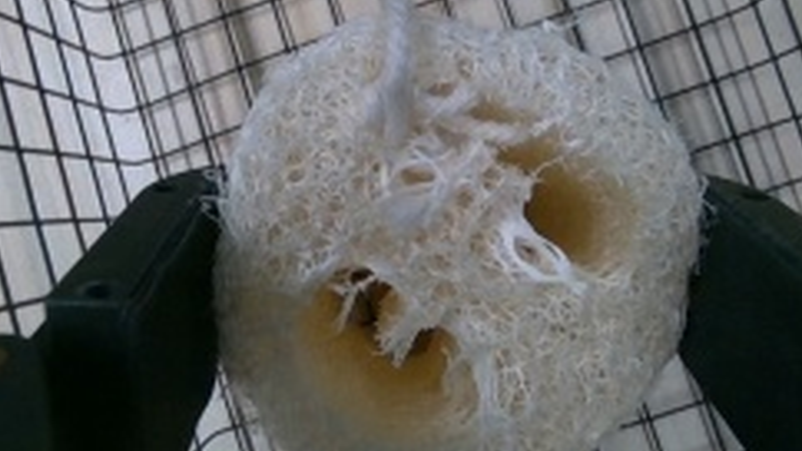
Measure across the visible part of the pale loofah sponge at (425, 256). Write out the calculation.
True size ≈ 5.0 cm
Edges: (223, 199), (676, 327)
Size in the image = √((676 - 223)² + (327 - 199)²) = 471 px
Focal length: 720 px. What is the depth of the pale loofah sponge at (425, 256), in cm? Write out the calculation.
Depth = focal length · true size / size in the image = 720 · 5.0 / 471 = 7.6 cm
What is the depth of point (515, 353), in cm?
7.5
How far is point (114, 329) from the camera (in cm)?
6.4
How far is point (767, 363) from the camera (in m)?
0.072
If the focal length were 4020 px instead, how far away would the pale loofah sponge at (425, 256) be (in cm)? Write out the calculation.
Depth = focal length · true size / size in the image = 4020 · 5.0 / 471 = 42.7 cm
